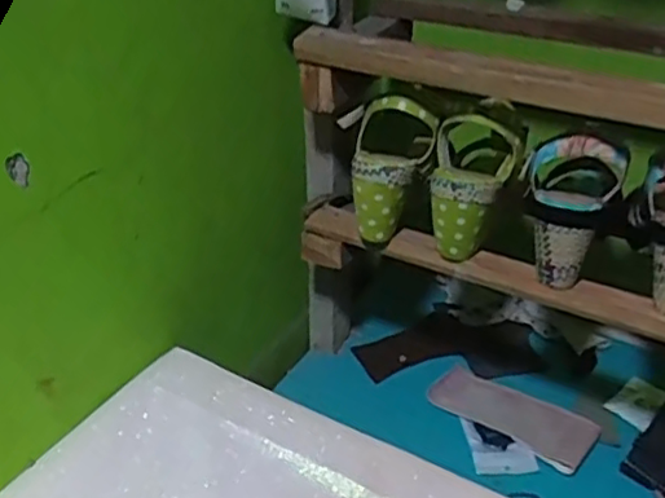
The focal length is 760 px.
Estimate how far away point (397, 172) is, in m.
0.72
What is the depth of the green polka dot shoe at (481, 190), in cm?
72.5
